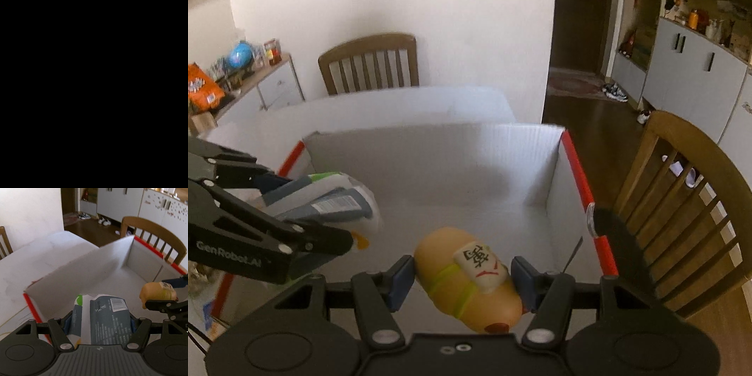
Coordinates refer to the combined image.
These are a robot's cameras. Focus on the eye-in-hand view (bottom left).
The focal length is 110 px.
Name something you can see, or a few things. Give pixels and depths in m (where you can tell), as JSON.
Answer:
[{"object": "worktop", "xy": [9, 269], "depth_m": 0.331}, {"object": "blue-grey packet", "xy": [102, 319]}]

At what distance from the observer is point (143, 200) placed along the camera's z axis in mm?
1294

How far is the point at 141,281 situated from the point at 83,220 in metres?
2.494

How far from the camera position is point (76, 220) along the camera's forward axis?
7.528ft

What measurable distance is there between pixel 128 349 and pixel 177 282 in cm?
18.5

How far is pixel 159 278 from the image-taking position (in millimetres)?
261

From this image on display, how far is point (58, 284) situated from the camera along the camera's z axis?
19.9cm

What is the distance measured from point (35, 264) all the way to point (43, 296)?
21.3cm

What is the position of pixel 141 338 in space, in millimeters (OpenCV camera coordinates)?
(31, 37, 64)

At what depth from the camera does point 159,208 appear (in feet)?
3.926

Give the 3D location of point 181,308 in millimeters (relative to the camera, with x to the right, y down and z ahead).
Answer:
(103, 31, 102)

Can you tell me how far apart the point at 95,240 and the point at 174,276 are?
5.779 ft

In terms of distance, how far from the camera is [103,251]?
0.231 meters

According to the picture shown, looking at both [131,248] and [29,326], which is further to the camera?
[131,248]

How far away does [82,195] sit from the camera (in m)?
2.187

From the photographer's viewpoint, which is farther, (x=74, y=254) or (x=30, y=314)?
(x=74, y=254)

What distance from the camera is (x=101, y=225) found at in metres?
2.198

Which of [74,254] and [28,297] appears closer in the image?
[28,297]
